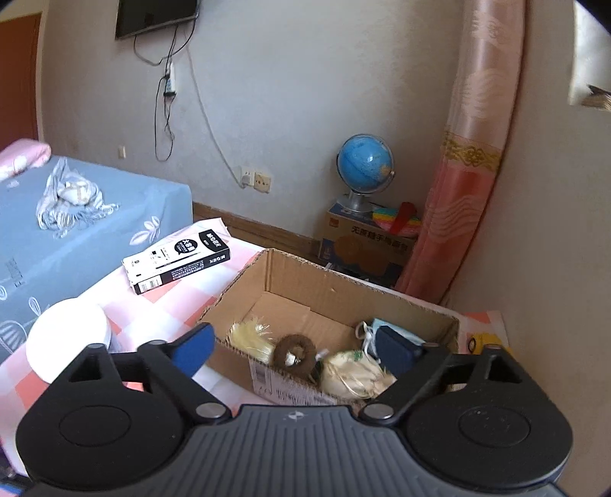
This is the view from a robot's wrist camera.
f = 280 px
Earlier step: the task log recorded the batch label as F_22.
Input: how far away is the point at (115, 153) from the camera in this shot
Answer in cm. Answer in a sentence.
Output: Seen from the camera, the point at (115, 153) lies at a depth of 163.1 cm.
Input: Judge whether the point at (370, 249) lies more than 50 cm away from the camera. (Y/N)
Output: Y.
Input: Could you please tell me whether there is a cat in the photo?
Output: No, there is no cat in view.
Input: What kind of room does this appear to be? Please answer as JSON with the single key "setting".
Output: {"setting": "bedroom"}
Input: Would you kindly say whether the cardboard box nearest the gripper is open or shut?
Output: The cardboard box is open at the top.
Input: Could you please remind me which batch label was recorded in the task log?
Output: Batch label F_22
